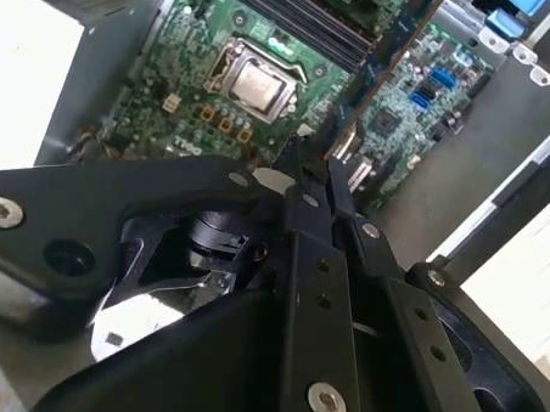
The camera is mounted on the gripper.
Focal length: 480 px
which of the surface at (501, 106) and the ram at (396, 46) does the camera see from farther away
the surface at (501, 106)
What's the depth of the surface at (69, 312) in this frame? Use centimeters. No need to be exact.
7 centimeters
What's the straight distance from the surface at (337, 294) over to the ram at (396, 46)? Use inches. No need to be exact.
4 inches
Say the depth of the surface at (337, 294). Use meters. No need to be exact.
0.09 meters
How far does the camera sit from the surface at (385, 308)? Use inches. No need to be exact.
4 inches
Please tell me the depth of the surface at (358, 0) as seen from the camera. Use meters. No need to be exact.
0.36 meters
